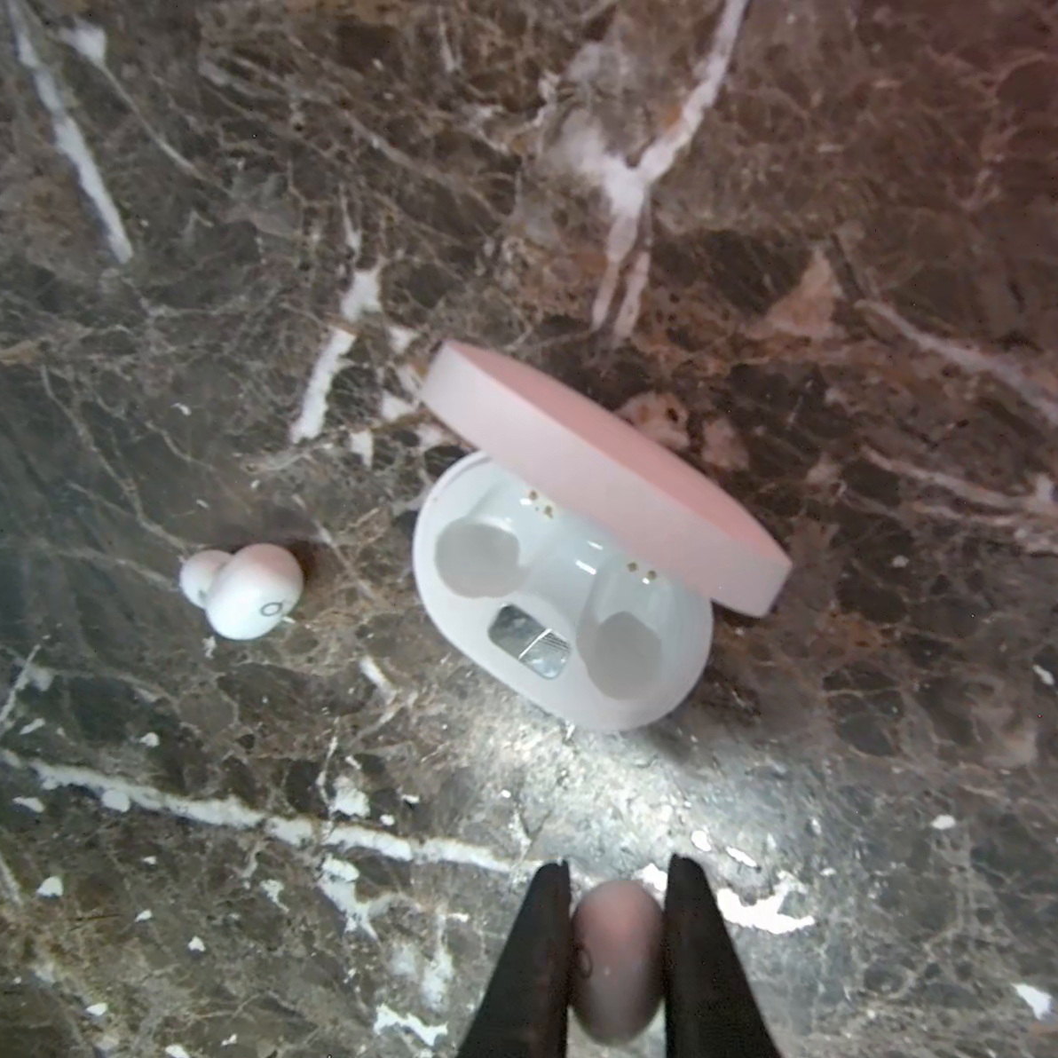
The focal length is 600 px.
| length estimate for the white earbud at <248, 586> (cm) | 2.6 |
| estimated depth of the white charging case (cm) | 10.8 |
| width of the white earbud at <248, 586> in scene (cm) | 1.8 |
